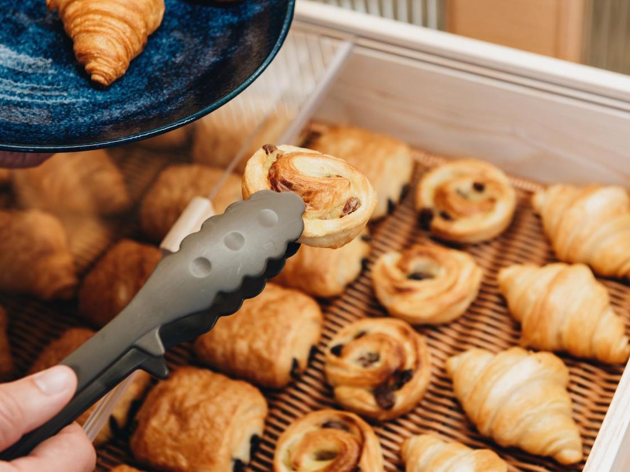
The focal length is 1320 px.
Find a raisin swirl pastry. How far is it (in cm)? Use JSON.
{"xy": [316, 188], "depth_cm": 66.8}
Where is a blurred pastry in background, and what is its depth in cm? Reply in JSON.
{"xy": [264, 338], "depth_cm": 89.0}
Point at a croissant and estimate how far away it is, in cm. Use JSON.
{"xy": [107, 12], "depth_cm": 72.3}
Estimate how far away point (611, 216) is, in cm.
92.0
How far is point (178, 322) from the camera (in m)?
0.612
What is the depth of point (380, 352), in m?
0.868
